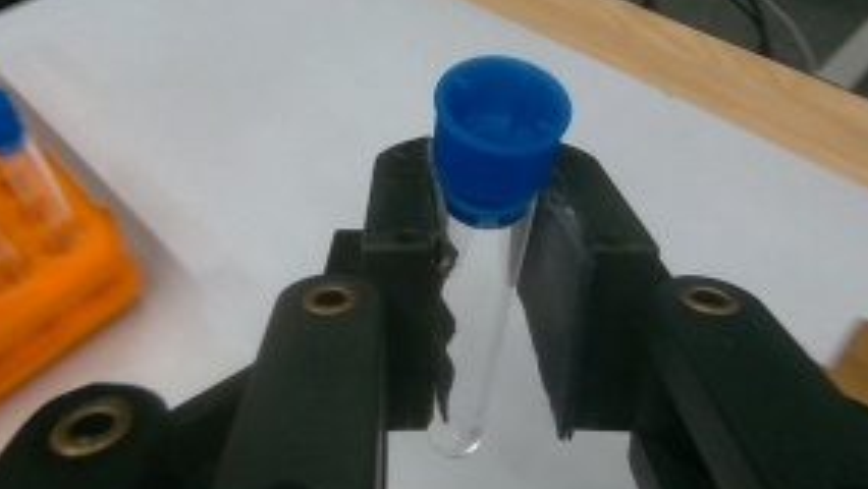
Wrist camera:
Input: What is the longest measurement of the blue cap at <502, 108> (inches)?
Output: ~0.8 in
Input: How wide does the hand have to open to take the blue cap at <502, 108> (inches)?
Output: ~0.5 in
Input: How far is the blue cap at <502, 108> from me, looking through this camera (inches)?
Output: ~2.9 in
